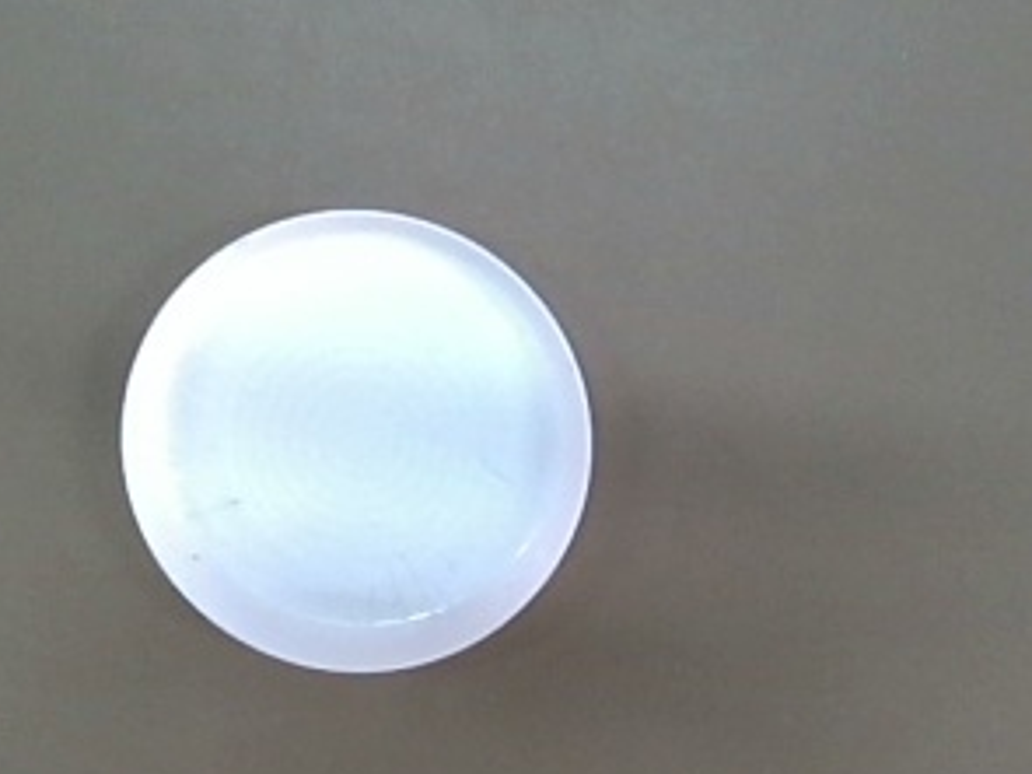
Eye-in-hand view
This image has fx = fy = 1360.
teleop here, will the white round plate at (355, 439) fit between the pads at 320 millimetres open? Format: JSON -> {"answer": true}
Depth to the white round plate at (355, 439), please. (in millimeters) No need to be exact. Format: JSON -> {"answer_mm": 546}
